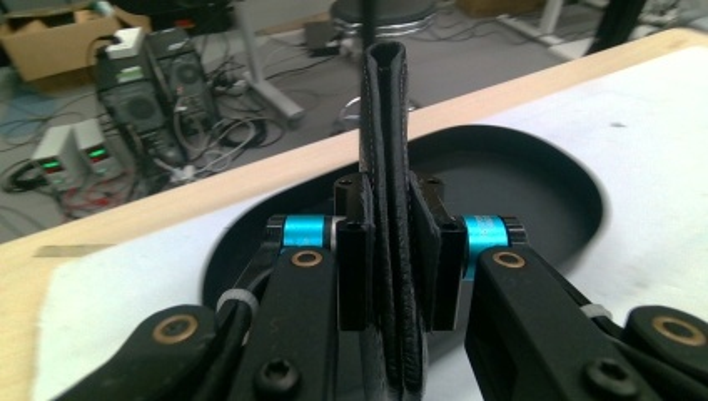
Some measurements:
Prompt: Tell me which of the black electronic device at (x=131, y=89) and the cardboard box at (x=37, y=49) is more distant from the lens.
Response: cardboard box

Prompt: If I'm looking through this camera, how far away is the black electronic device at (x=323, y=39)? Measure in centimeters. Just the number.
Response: 211.0

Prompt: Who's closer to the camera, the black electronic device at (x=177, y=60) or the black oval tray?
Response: black oval tray

